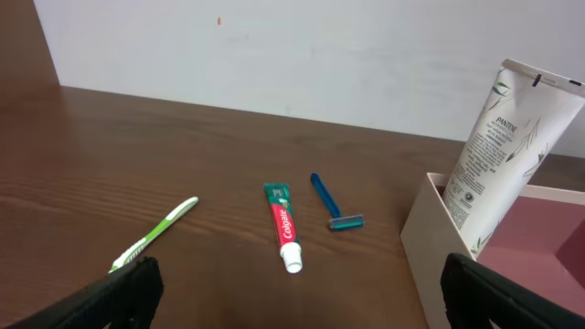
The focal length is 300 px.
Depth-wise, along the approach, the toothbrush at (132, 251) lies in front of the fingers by fifteen centimetres.
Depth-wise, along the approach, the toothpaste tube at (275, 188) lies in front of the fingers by twenty-seven centimetres.
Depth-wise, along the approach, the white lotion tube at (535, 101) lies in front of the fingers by thirteen centimetres.
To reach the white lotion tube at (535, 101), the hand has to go right.
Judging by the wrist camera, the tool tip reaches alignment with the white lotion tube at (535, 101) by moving up.
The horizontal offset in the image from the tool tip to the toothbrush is sixteen centimetres left.
